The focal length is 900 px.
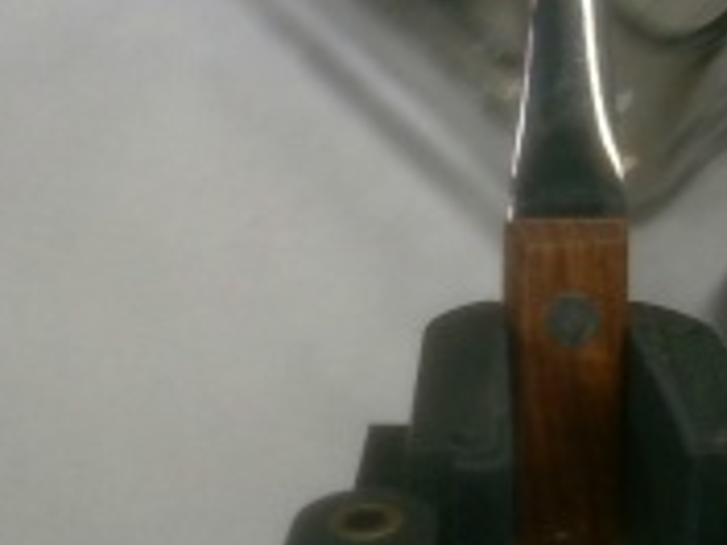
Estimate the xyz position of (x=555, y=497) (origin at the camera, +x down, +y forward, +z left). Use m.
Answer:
(0.022, 0.085, -0.019)

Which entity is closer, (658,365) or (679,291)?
(658,365)

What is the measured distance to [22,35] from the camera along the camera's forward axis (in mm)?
258

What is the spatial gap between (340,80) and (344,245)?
46 millimetres

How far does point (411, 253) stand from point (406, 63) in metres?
0.052

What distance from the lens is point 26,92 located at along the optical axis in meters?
0.251

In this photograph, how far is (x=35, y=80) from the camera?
0.827 ft

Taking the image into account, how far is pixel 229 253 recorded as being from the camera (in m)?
0.226

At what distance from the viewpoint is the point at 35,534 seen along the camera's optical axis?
0.687 feet

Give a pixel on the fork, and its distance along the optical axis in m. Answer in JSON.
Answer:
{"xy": [563, 336], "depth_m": 0.085}

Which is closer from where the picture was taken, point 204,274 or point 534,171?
point 534,171

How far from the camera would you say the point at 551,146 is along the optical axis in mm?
86

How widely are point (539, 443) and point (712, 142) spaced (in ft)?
0.442

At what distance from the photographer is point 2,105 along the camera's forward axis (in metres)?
0.251

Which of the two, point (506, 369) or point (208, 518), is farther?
point (208, 518)

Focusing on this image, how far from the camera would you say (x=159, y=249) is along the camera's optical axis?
229 mm

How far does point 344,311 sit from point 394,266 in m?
0.016

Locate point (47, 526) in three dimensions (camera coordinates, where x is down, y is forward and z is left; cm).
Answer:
(5.7, 20.9, 7.0)
